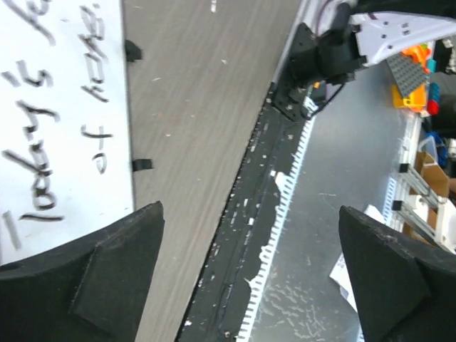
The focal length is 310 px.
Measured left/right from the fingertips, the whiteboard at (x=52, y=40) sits 148 millimeters to the left.
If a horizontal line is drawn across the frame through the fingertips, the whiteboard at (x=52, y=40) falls above it.
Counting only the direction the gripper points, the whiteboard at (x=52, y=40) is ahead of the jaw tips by 138 millimeters.
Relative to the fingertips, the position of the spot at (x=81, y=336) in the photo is lower.
